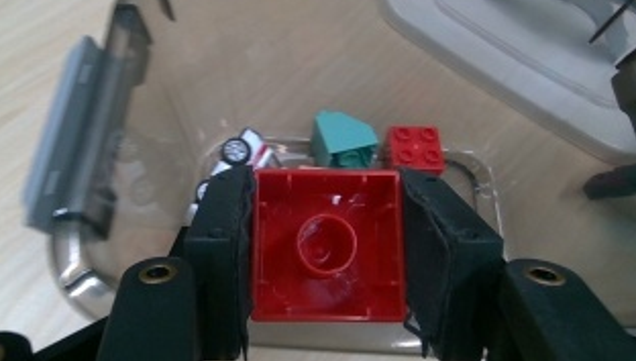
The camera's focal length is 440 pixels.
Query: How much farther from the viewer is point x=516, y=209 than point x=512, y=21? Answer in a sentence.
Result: The distance from the camera to point x=516, y=209 exceeds that to point x=512, y=21 by 78 mm.
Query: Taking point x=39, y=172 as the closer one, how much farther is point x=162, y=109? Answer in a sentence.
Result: The extra depth of point x=162, y=109 over point x=39, y=172 is 54 mm.
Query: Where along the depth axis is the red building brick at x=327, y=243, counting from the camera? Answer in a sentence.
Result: The z-distance from the camera to the red building brick at x=327, y=243 is 95 mm.
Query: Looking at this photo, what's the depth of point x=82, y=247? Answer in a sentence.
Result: The range from the camera to point x=82, y=247 is 135 mm.
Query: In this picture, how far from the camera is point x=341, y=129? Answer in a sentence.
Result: From the viewpoint of this photo, point x=341, y=129 is 272 mm away.
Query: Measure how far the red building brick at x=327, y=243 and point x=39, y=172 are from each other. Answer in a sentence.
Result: Between the red building brick at x=327, y=243 and point x=39, y=172, the distance is 127 mm.
